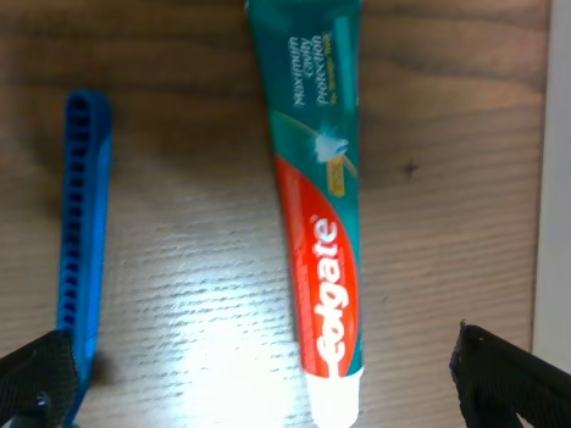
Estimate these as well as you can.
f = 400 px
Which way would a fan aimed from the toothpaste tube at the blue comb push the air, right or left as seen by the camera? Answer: left
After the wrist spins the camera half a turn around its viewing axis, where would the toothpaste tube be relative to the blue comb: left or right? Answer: left
